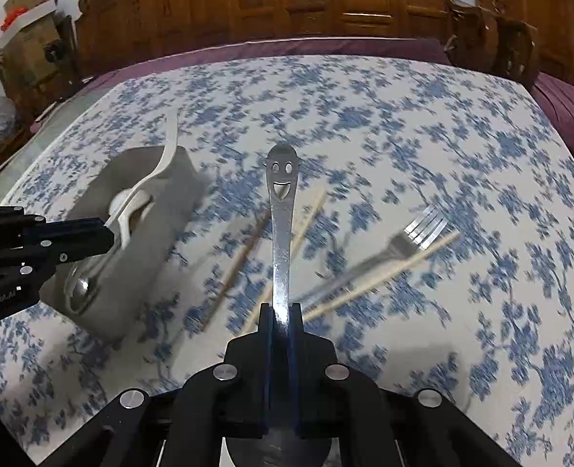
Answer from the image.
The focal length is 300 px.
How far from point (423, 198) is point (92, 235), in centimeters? About 28.7 centimeters apart.
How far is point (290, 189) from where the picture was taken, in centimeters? 14.8 centimeters.
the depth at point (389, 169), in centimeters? It's roughly 31.0 centimeters from the lens.
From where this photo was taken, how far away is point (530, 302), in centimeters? 19.0 centimeters, roughly.
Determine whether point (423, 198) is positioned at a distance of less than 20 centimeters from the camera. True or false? false
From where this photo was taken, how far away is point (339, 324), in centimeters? Close to 21.4 centimeters.
